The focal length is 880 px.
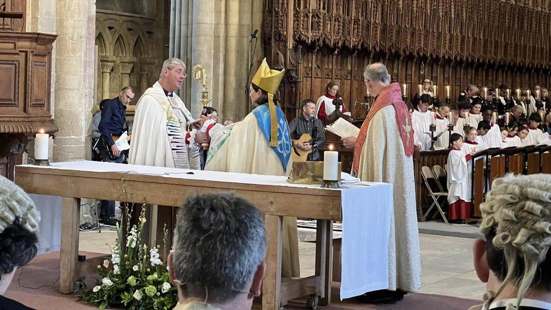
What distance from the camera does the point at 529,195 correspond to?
2.14 metres

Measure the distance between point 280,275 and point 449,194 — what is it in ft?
22.7

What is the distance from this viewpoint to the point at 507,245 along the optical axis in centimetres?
214

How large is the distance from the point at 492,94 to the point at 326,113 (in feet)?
20.3

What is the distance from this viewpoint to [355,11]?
15.4m

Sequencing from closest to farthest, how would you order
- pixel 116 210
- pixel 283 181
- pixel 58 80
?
pixel 283 181, pixel 58 80, pixel 116 210

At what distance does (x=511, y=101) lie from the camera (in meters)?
19.7

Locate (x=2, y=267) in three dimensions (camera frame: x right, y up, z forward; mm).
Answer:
(-765, -316, 2467)

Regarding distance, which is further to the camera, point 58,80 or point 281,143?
point 58,80

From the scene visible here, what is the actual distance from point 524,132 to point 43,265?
10.1 m

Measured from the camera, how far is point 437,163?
42.7 ft

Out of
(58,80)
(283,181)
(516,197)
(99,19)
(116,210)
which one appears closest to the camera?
(516,197)

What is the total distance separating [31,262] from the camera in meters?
7.61

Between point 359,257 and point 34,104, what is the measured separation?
3.69m

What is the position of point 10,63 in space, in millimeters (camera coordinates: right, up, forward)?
(-2333, 805, 7750)

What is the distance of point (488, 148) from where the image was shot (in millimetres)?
13242

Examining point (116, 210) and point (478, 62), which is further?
point (478, 62)

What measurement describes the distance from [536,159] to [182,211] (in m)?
12.3

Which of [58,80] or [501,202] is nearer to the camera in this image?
[501,202]

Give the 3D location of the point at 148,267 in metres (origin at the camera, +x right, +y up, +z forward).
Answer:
(-0.93, -0.82, 6.44)

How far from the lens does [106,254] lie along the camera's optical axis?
7492 mm

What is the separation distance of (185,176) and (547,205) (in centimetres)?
424

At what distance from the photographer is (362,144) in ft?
22.0
